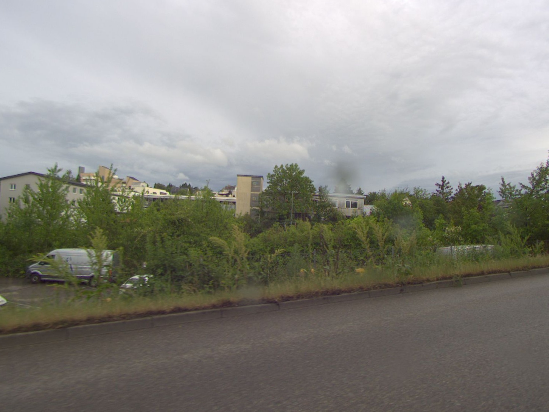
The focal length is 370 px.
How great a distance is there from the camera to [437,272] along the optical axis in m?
8.41

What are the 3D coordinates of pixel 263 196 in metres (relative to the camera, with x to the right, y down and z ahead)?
(-2.06, -1.74, 69.09)

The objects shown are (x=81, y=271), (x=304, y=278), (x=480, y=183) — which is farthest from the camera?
(x=480, y=183)

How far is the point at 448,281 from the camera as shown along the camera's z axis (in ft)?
27.2

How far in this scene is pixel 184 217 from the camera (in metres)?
28.5

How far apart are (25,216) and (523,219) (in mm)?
38236

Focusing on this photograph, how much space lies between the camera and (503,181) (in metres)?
28.1

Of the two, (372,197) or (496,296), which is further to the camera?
(372,197)

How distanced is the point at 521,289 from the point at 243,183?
222 ft

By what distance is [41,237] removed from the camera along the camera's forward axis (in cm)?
3411

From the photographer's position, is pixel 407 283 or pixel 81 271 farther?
pixel 407 283

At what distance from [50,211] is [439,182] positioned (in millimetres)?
66302

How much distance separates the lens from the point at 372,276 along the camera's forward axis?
24.2ft

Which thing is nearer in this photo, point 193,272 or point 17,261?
point 193,272

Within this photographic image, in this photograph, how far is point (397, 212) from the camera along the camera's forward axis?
210ft

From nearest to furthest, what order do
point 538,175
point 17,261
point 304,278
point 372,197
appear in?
point 304,278
point 538,175
point 17,261
point 372,197

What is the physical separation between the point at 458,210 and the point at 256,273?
27172 mm

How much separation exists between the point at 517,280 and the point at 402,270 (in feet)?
9.96

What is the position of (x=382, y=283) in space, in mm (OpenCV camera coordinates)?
(2105, 1444, 7356)

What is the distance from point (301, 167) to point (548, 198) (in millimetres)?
45754

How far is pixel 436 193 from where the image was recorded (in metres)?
72.0

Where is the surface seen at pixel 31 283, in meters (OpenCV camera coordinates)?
(-16.98, 5.22, 25.35)

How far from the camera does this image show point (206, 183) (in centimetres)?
3110
